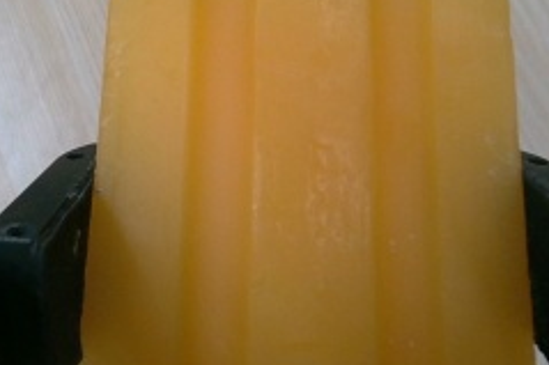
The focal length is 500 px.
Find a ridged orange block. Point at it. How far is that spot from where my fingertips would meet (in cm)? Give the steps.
Where the fingertips would meet: at (286, 161), depth ≈ 11.2 cm
Ridged orange block: at (306, 281), depth ≈ 7.5 cm
Ahead = object depth − fingertip depth = 7.5 − 11.2 = -3.7 cm
Right of the fingertips ≈ 0.0 cm
Down from the fingertips ≈ 1.6 cm
Distance = √(ahead² + right² + down²) = √((-3.7)² + 0.0² + 1.6²) = 4.0 cm
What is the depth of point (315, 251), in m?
0.08
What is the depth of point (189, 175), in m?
0.08
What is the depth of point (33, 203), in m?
0.07
